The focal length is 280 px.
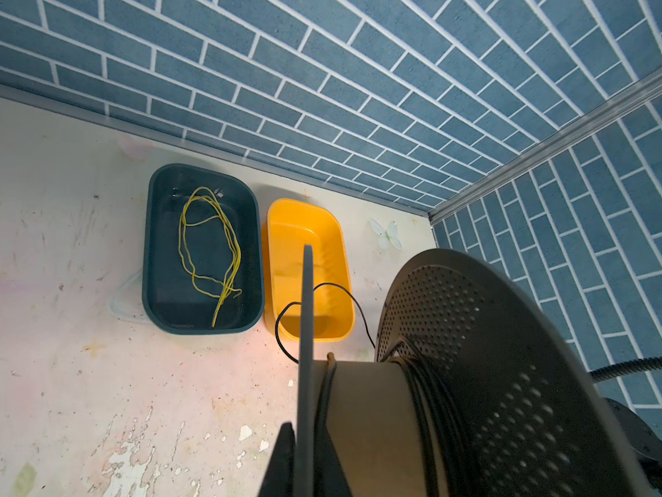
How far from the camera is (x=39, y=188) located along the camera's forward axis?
1.157ft

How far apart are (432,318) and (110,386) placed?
0.395 metres

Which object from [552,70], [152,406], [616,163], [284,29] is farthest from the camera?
[616,163]

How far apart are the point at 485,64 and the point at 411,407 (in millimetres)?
591

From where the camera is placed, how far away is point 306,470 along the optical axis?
63 mm

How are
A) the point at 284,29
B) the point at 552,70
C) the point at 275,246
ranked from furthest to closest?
the point at 552,70
the point at 275,246
the point at 284,29

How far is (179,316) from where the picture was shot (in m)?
0.392

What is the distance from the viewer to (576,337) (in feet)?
2.210

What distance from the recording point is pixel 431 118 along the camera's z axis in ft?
2.042

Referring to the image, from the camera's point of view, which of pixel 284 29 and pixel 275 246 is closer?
pixel 284 29

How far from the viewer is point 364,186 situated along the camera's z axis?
78.8 centimetres

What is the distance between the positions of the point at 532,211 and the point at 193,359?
836mm

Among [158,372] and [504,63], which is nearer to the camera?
[158,372]

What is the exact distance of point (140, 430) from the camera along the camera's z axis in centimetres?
31.9

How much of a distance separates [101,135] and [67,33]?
0.397ft

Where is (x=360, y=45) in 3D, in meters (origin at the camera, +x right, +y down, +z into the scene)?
(0.040, -0.287, 0.461)

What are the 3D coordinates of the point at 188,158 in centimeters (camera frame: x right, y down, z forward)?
(-26.6, -15.5, 50.9)

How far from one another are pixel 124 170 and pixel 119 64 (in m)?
0.140

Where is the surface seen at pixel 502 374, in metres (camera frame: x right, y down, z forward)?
(0.052, 0.036, 0.090)

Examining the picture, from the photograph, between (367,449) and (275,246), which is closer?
(367,449)

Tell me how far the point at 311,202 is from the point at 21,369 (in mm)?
532

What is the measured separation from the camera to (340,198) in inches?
28.17

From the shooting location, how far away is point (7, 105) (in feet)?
1.208
